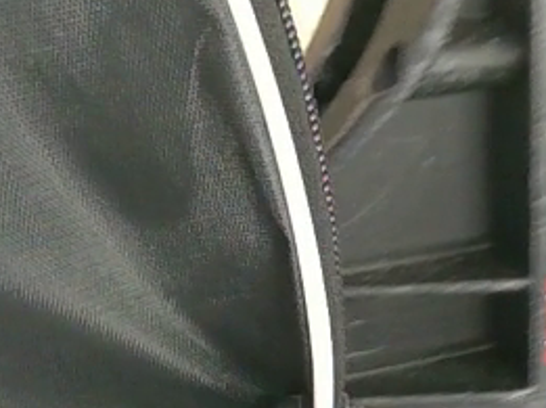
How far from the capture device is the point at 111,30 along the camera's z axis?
122mm

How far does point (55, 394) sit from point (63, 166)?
3.5cm

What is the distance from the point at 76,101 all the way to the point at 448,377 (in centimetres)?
8.1

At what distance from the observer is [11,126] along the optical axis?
12.6 centimetres

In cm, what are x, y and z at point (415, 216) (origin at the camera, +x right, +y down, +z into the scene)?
(2.6, 0.2, 14.5)

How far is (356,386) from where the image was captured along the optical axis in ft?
0.493

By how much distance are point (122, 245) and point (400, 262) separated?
0.050 meters

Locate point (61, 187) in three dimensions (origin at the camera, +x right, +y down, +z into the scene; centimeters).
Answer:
(-3.1, -0.2, 12.7)

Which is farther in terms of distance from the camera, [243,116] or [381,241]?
[381,241]

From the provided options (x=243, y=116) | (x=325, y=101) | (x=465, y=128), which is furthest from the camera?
(x=325, y=101)

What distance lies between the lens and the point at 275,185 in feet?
0.392

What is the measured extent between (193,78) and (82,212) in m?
0.027

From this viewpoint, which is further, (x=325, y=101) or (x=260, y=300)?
(x=325, y=101)

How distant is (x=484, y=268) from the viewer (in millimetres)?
144

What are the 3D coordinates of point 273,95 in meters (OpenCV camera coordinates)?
(0.000, -0.014, 0.110)

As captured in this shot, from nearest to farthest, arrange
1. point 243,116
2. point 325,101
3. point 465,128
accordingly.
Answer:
point 243,116 → point 465,128 → point 325,101

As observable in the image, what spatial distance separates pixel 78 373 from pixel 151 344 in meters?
0.012

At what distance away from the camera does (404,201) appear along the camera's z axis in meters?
0.144

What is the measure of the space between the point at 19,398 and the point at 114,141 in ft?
0.137

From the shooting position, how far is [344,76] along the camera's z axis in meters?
0.166

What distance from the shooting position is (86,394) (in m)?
0.128

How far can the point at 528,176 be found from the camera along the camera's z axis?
13.4 cm

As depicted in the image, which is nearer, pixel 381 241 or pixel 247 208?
pixel 247 208
